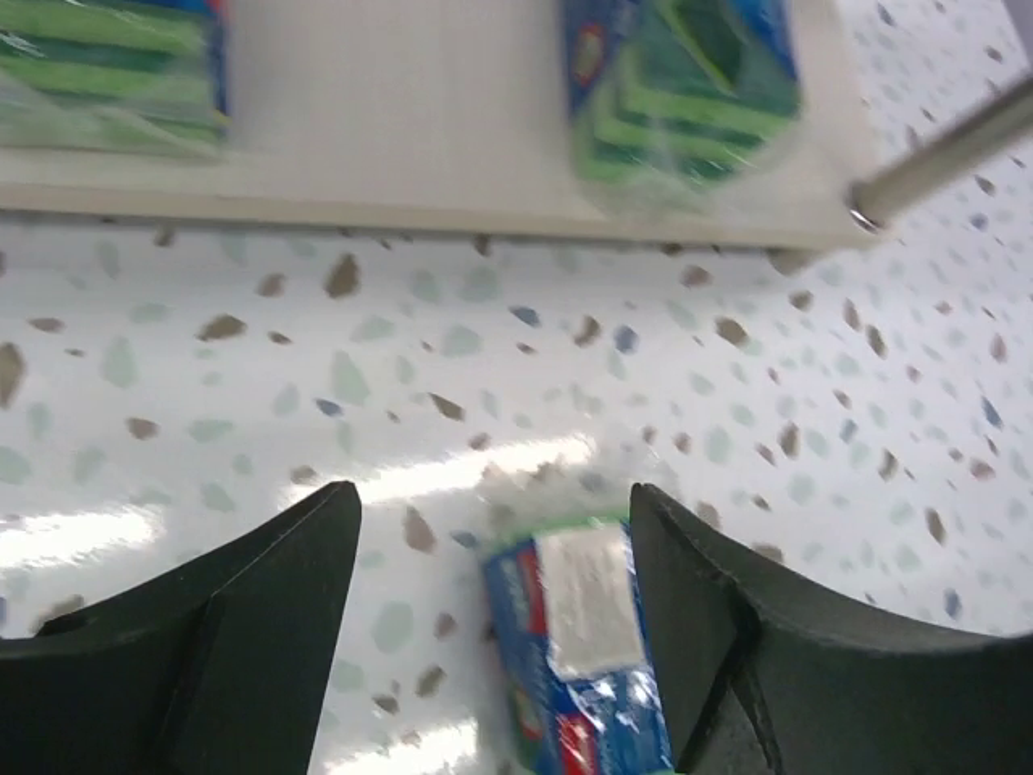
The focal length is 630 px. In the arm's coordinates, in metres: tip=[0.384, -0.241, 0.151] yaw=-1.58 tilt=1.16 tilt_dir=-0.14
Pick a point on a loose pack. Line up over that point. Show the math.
Loose pack: at (581, 648)
Going straight down, the gripper lands at: (407, 538)
Offset right in the image ≈ 0.054 m
Offset up in the image ≈ -0.042 m
Image right, in the arm's axes = (cos(yaw), sin(yaw)) = (cos(-1.58), sin(-1.58)) = (-0.009, -1.000)
Image up, in the arm's axes = (-sin(yaw), cos(yaw)) = (1.000, -0.009)
Move = offset right * image right + offset up * image up = 0.054 * (-0.009, -1.000) + (-0.042) * (1.000, -0.009) = (-0.042, -0.054) m
New position = tip + move = (0.384, -0.241) + (-0.042, -0.054) = (0.342, -0.295) m
Length of the move = sqrt((-0.042)^2 + (-0.054)^2) = 0.068 m
Lined up before the move (within 0.02 m)? 0.068 >= 0.02, so no
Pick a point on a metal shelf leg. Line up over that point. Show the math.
Metal shelf leg: at (953, 154)
Going straight down, the gripper lands at: (407, 538)
Offset right in the image ≈ 0.222 m
Offset up in the image ≈ 0.170 m
Image right, in the arm's axes = (cos(yaw), sin(yaw)) = (cos(-1.58), sin(-1.58)) = (-0.009, -1.000)
Image up, in the arm's axes = (-sin(yaw), cos(yaw)) = (1.000, -0.009)
Move = offset right * image right + offset up * image up = 0.222 * (-0.009, -1.000) + 0.170 * (1.000, -0.009) = (0.168, -0.224) m
New position = tip + move = (0.384, -0.241) + (0.168, -0.224) = (0.552, -0.465) m
Length of the move = sqrt(0.168^2 + (-0.224)^2) = 0.280 m
Lined up before the move (within 0.02 m)? 0.280 >= 0.02, so no
